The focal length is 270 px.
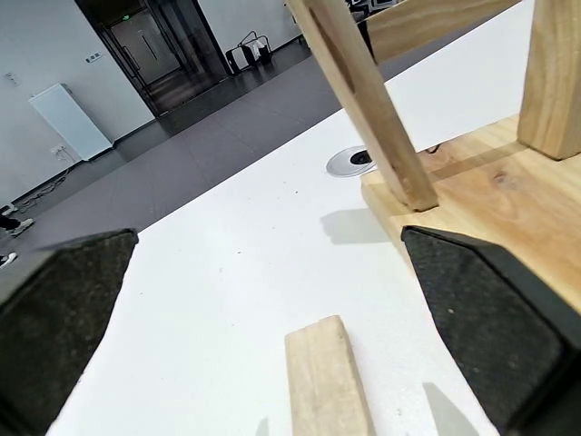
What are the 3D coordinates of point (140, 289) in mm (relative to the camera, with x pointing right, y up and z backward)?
(-174, -70, -324)

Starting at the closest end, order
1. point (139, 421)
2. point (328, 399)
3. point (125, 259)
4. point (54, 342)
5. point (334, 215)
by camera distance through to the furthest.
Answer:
1. point (54, 342)
2. point (125, 259)
3. point (328, 399)
4. point (139, 421)
5. point (334, 215)

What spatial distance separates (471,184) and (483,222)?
41 mm

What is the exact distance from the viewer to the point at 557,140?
186 mm

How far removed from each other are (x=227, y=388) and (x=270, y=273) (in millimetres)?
98

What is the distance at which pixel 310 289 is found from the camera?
221mm

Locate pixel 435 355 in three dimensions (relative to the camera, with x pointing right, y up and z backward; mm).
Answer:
(80, -68, -149)

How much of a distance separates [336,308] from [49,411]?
165mm

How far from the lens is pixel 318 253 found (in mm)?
248

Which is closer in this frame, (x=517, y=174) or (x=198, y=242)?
(x=517, y=174)

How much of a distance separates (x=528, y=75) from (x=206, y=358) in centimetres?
30.8

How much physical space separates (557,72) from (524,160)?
5.8 centimetres

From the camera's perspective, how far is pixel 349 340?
6.88 inches

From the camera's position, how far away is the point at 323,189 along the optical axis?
32.5cm

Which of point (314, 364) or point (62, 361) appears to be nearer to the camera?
point (62, 361)

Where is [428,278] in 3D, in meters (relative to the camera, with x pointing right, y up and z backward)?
(0.043, -0.015, -0.084)

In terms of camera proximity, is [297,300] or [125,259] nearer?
[125,259]

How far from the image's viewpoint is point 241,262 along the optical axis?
28.4cm

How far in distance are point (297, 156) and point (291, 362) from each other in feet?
1.067

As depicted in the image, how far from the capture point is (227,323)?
0.228 m

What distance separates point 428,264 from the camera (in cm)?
8.3

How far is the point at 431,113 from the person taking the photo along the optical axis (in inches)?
14.09

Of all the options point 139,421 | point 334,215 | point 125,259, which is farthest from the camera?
point 334,215
